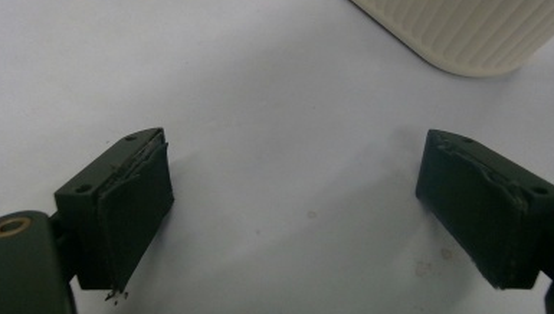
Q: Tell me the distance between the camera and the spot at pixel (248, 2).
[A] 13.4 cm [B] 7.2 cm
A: [A]
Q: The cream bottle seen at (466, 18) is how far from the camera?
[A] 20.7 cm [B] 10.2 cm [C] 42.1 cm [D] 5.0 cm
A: [B]
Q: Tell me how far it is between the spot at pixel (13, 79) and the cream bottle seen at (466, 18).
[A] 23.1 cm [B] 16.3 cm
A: [B]
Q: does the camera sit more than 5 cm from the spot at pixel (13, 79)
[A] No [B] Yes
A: [B]
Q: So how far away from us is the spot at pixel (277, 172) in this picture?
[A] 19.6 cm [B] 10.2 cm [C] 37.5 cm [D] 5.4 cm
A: [B]
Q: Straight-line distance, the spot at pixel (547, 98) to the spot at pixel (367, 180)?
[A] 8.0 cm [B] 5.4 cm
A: [A]
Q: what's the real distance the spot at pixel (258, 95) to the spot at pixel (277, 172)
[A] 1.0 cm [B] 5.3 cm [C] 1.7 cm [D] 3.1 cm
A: [D]
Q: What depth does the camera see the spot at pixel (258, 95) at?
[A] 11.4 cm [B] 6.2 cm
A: [A]
